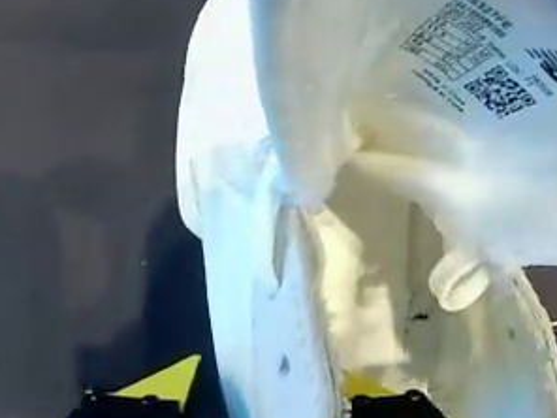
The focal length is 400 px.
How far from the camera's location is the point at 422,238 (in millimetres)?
155

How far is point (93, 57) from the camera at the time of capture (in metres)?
0.182

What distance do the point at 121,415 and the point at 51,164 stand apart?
0.436 ft

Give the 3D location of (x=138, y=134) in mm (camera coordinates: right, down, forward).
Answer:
(-65, -35, 176)

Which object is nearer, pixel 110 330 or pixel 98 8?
pixel 110 330

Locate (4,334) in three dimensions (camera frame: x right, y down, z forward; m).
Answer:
(-0.127, 0.059, 0.147)

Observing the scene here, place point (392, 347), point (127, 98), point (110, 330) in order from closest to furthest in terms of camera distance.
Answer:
point (392, 347), point (110, 330), point (127, 98)

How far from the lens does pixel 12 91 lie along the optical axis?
0.173 m

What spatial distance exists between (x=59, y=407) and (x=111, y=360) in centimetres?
3.7

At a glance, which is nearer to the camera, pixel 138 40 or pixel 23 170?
pixel 23 170

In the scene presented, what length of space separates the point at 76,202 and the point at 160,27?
102 millimetres

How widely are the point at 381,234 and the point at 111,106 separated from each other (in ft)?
0.451

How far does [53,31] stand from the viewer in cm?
18.3

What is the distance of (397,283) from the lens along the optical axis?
0.149 meters

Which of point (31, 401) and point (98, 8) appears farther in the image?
point (98, 8)

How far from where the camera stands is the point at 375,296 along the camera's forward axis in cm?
14.8

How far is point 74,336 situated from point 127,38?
0.496 feet

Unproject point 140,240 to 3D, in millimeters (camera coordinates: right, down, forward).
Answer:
(-60, 14, 166)

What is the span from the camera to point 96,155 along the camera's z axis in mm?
171

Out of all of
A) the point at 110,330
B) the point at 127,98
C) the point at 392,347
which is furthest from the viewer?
the point at 127,98

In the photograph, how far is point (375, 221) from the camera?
0.157 metres

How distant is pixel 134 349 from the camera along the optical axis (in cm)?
15.6
